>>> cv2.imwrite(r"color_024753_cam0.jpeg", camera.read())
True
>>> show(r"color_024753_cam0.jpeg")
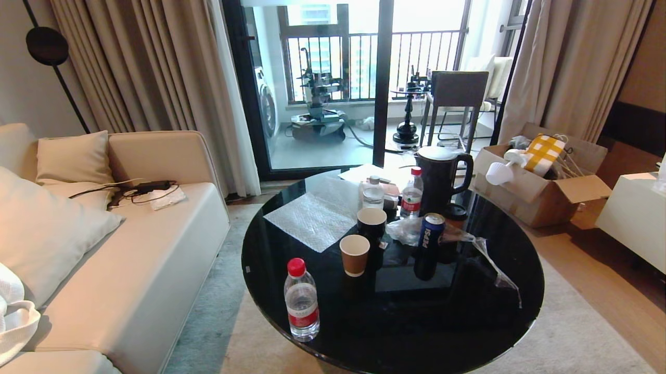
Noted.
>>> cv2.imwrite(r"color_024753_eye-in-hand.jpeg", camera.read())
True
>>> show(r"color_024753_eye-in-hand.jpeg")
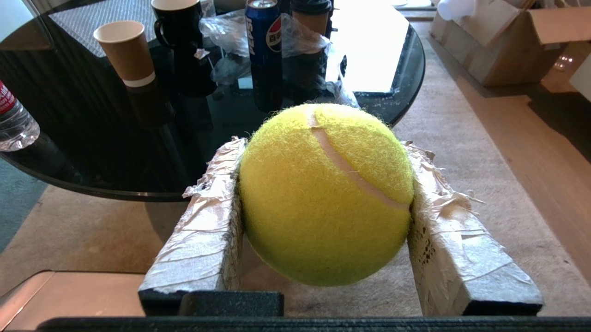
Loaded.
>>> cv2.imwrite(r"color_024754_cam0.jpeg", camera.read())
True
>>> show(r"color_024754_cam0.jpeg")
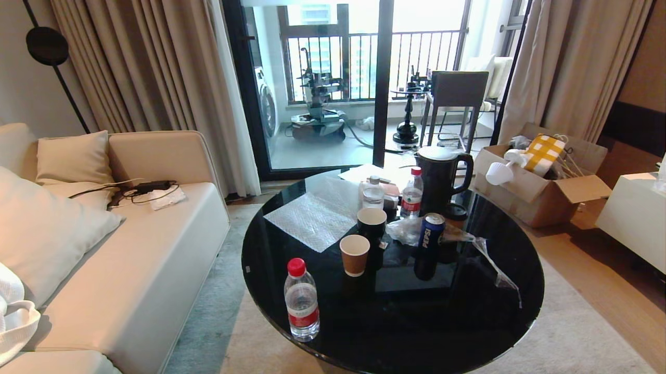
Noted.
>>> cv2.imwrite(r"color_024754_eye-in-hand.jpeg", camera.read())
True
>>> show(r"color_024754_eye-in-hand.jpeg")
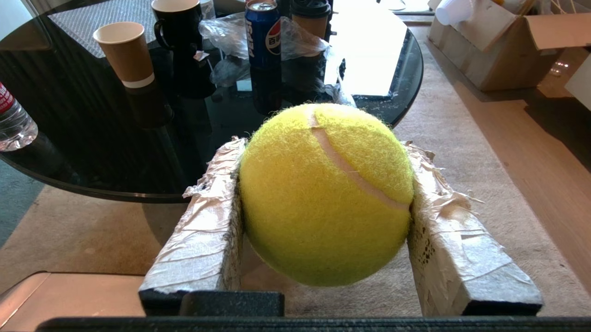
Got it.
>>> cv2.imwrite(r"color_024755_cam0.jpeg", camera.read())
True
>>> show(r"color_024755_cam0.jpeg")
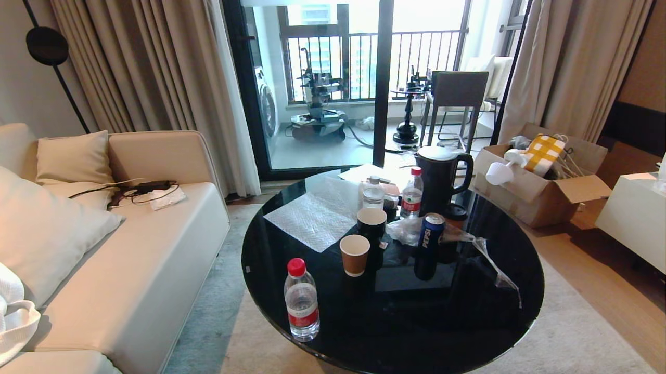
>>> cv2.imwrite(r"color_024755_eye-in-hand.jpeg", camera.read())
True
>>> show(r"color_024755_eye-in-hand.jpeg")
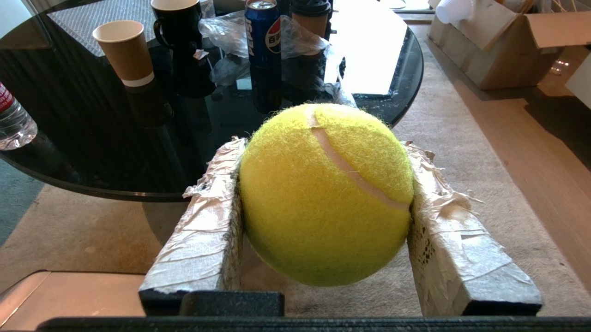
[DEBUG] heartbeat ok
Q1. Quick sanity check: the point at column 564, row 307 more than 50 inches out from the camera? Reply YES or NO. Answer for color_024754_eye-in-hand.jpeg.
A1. NO

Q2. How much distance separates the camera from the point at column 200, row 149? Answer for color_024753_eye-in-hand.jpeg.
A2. 17.8 inches

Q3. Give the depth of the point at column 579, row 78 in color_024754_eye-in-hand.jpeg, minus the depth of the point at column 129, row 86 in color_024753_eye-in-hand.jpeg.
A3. 21.8 inches

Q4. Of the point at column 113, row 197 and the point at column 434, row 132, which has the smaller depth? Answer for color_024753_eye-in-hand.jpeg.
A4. the point at column 113, row 197

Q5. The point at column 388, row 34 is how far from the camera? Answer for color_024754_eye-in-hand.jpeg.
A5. 28.8 inches

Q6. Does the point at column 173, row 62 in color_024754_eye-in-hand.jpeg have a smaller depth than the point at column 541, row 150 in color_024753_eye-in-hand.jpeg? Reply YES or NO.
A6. YES

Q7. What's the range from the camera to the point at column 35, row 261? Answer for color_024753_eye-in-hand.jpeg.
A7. 31.0 inches

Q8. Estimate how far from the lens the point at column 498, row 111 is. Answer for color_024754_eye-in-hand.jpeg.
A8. 48.7 inches

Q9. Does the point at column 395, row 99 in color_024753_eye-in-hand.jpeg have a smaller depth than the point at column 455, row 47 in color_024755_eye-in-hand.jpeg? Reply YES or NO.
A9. YES

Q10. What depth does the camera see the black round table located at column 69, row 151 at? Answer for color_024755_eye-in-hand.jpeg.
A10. 17.5 inches

